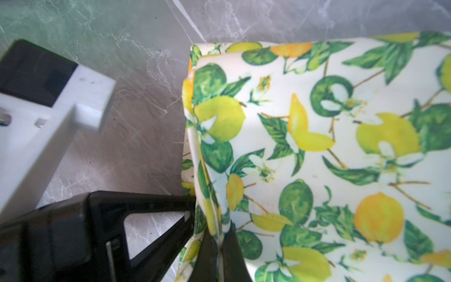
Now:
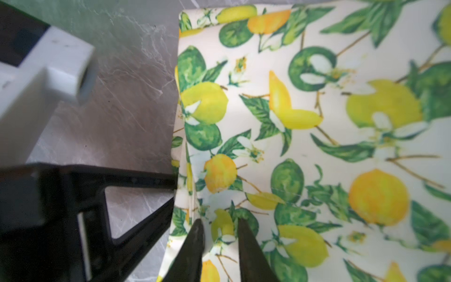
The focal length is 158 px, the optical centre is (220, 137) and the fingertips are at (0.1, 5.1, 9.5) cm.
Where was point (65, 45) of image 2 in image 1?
[91, 82]
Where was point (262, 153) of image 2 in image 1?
[272, 173]
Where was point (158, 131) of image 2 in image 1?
[163, 148]
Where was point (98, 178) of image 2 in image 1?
[121, 206]
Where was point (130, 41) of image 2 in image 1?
[136, 63]
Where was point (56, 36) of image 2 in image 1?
[83, 74]
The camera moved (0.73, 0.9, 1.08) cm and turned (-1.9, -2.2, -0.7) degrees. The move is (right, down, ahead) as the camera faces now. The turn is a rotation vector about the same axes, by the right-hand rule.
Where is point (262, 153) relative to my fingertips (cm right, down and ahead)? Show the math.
Match in image 1: (272, 173)
Lens distortion: small, but non-square pixels can throw off triangulation
Depth ~ 9.6 cm
Right of the camera = (x - centre x) * depth / focal length = (262 - 220) * 9.6 / 158 = 2.6 cm
Down from the camera = (y - centre y) * depth / focal length = (153 - 137) * 9.6 / 158 = 1.0 cm
Offset = (right, down, depth) - fingertips = (2.6, 1.0, 9.6) - (0.1, 5.1, 9.5) = (2.5, -4.1, 0.1) cm
Would closing now pinch that exact spot? no
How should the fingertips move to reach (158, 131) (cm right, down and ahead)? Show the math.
Match in image 1: (163, 148)
Lens distortion: small
Corrected for the turn = (163, 148) rotated by (1.9, 2.2, 0.7) degrees = (170, 142)
Shift in x = 170 - 158 = 12 px
Pixels from centre = 170 - 220 = -50 px
Depth = (focal length * move right - pixels from centre * move ahead) / shift = (158 * 0.73 - (-50) * 1.08) / 12 = (115.34 - (-54)) / 12 = 169.34 / 12 = 14.1 cm
Right of the camera = (x - centre x) * depth / focal length = (158 - 220) * 14.1 / 158 = -5.5 cm
Down from the camera = (y - centre y) * depth / focal length = (131 - 137) * 14.1 / 158 = -0.5 cm
Offset = (right, down, depth) - fingertips = (-5.5, -0.5, 14.1) - (0.1, 5.1, 9.5) = (-5.6, -5.6, 4.6) cm
Would closing now pinch that exact spot? no
